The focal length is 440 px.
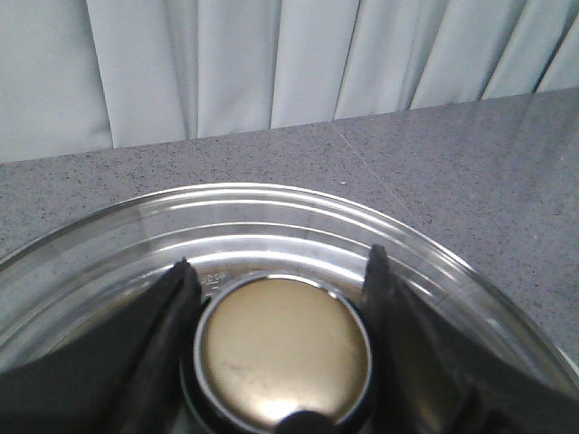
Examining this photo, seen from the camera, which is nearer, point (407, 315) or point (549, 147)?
point (407, 315)

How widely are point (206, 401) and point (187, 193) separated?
0.108 m

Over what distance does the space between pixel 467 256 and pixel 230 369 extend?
38.5cm

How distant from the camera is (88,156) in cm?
47.9

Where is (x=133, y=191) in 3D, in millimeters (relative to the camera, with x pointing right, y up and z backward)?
(-157, 6, -446)

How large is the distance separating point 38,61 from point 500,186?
1.648 ft

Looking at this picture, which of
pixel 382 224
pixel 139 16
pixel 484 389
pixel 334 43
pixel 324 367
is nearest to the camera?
pixel 484 389

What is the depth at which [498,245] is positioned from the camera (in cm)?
44.6

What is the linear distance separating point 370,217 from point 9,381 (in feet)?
0.476

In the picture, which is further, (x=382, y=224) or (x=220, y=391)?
(x=382, y=224)

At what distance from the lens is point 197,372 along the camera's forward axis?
3.56 inches

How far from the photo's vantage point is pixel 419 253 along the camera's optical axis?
0.582ft

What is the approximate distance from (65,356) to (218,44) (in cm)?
43.9

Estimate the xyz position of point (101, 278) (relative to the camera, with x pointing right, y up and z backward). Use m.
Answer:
(-0.069, -0.030, -0.164)

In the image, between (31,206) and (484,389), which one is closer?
(484,389)

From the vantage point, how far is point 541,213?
0.493m

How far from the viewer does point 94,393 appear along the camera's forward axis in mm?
64

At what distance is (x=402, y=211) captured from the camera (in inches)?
18.56

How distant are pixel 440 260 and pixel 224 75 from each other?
0.385 meters

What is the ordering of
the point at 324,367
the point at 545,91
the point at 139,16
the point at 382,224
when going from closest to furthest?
the point at 324,367 → the point at 382,224 → the point at 139,16 → the point at 545,91

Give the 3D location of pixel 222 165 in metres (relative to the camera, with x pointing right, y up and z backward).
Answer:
(-0.076, 0.035, -0.496)

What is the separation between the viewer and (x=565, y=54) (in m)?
0.713

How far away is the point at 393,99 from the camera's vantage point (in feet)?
2.064
